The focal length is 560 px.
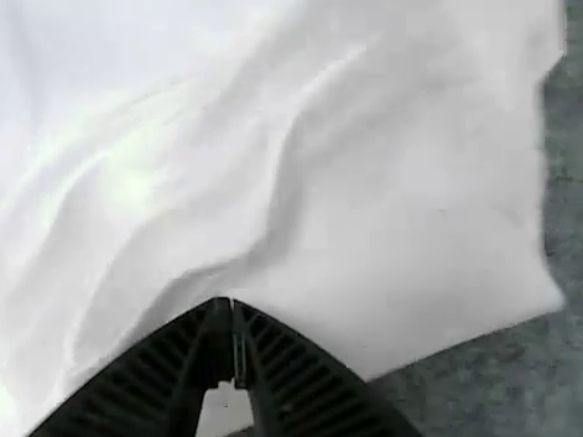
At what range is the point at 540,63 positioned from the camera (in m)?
0.17

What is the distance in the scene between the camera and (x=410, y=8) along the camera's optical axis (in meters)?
0.16

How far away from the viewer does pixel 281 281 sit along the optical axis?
5.59 inches

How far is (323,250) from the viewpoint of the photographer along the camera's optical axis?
144 mm

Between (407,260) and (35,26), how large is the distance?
110 millimetres

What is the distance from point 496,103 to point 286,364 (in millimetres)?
104

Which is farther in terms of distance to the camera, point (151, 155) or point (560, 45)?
point (560, 45)

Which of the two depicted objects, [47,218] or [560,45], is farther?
[560,45]

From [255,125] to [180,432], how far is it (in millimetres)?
77

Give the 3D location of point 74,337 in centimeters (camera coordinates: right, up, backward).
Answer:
(-5.2, -2.9, -13.3)

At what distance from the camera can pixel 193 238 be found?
0.455ft

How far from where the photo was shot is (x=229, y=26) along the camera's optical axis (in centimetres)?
14.8

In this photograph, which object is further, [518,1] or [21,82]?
[518,1]

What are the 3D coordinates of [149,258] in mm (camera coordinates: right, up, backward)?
(-35, -10, -137)

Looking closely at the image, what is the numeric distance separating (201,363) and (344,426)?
3.5 centimetres

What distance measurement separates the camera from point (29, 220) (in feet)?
0.44

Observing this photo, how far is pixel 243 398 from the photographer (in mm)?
140
